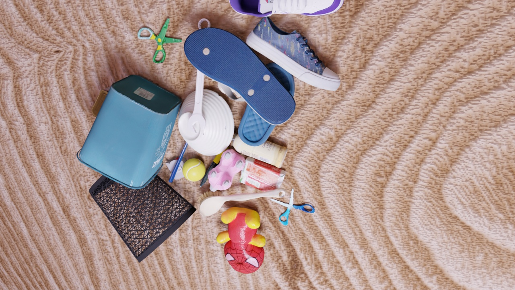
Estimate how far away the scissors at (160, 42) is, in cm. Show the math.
Edge pixels: (142, 27), (162, 62)
Actual span across the line of sight ≈ 10.2 cm
Span in pixels = √((162 - 142)² + (62 - 27)²) = 40 px
Focal length ≈ 370 px
Depth = focal length · actual span / span in pixels = 370 · 10.2 / 40 = 94.3 cm
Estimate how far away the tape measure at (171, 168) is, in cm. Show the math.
Edge pixels: (175, 159), (175, 179)
Actual span across the line of sight ≈ 6.1 cm
Span in pixels = 179 - 159 = 20 px
Depth = focal length · actual span / span in pixels = 370 · 6.1 / 20 = 112.8 cm
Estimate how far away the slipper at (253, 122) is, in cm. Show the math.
Edge pixels: (284, 69), (248, 145)
Actual span across the line of sight ≈ 20.3 cm
Span in pixels = √((284 - 248)² + (145 - 69)²) = 84 px
Depth = focal length · actual span / span in pixels = 370 · 20.3 / 84 = 89.4 cm
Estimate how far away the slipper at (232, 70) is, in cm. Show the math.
Edge pixels: (189, 34), (294, 112)
Actual span across the line of sight ≈ 29.9 cm
Span in pixels = √((294 - 189)² + (112 - 34)²) = 131 px
Depth = focal length · actual span / span in pixels = 370 · 29.9 / 131 = 84.5 cm
